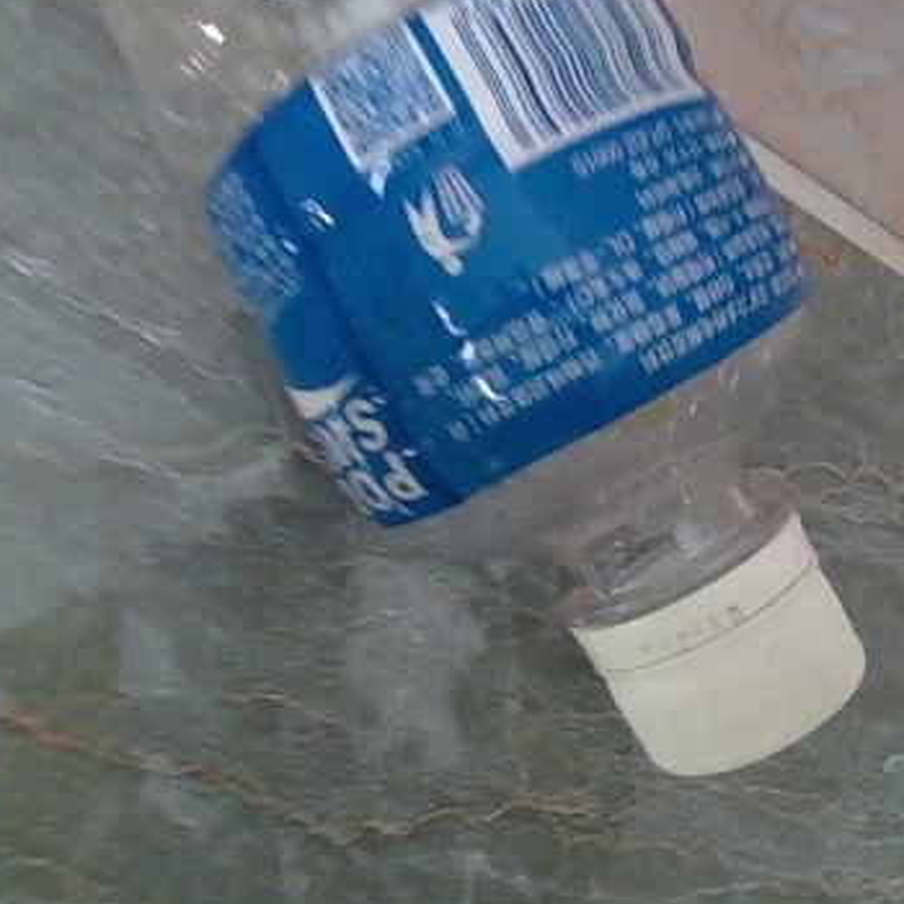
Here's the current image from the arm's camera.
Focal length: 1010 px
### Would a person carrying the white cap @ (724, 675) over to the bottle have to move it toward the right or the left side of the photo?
Left.

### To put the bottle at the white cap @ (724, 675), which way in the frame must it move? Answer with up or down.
Down.

